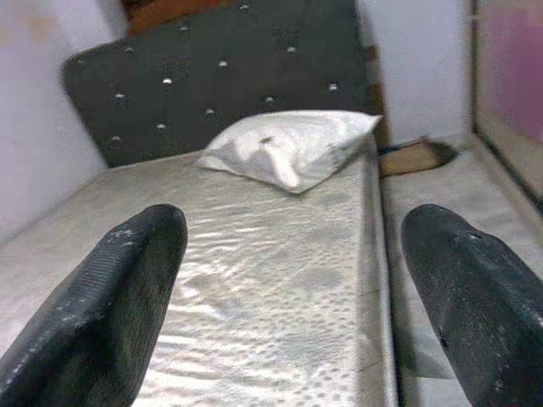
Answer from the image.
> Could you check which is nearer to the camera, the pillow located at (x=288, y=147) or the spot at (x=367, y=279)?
the spot at (x=367, y=279)
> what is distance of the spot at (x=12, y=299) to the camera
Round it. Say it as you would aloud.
thirty-three inches
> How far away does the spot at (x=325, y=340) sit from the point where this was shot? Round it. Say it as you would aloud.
twenty inches
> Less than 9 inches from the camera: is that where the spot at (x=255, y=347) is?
no
